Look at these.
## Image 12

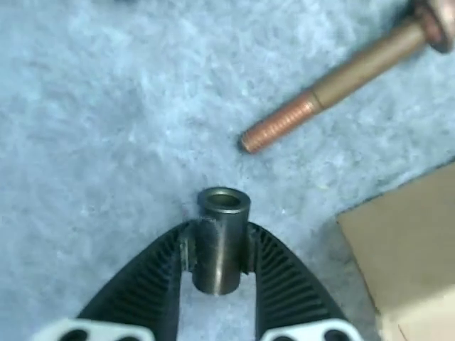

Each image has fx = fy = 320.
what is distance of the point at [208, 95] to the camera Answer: Approx. 11.0 cm
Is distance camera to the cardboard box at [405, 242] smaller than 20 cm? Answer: Yep
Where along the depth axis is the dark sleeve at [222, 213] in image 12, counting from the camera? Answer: Approx. 10.5 cm
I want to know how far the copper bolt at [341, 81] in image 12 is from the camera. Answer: Approx. 10.1 cm
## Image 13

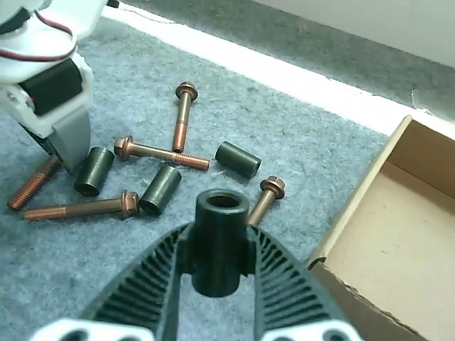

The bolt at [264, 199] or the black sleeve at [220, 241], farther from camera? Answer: The bolt
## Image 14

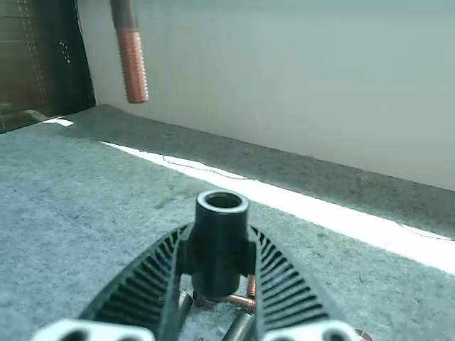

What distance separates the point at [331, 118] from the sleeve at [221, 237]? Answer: Approx. 40.3 cm
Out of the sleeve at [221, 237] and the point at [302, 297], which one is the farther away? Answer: The sleeve at [221, 237]
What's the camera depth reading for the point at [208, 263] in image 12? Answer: Approx. 11.2 cm
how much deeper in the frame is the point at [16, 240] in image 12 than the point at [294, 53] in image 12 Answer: Approx. 3.1 cm
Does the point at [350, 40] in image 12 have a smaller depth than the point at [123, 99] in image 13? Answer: Yep
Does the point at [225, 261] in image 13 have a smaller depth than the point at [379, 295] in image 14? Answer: Yep
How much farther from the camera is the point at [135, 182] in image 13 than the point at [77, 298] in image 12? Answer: 9.9 cm
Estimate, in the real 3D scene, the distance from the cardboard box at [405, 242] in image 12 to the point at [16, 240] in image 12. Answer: Approx. 15.0 cm
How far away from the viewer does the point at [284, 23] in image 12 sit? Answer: Approx. 10.1 cm
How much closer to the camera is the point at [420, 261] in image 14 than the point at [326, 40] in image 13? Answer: 9.8 cm
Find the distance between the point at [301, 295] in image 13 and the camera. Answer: Approx. 8.6 cm
